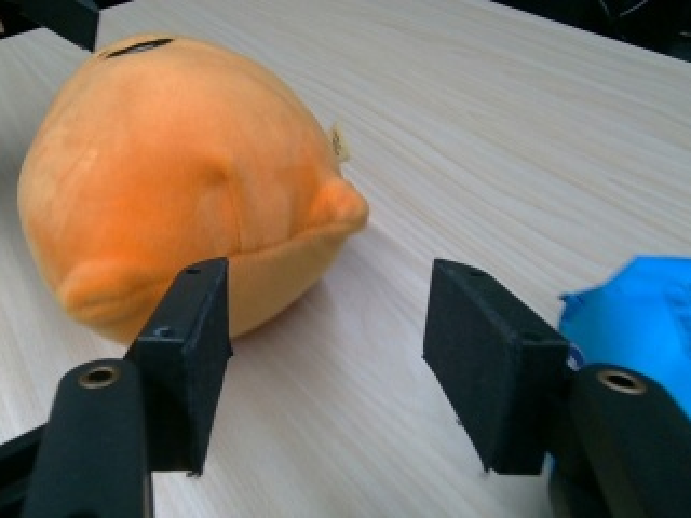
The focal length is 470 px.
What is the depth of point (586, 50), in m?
0.38
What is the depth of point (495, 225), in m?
0.25
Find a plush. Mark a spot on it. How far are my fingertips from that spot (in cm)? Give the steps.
Where the fingertips would meet: pixel (319, 286), depth ≈ 11.2 cm
Plush: pixel (180, 175), depth ≈ 14.6 cm
Forward = object depth − fingertip depth = 14.6 − 11.2 = 3.4 cm
Right of the fingertips ≈ -4.0 cm
Down from the fingertips ≈ -3.2 cm
Straight-line distance = √(forward² + right² + down²) = √(3.4² + (-4.0)² + (-3.2)²) = 6.1 cm
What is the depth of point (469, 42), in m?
0.40
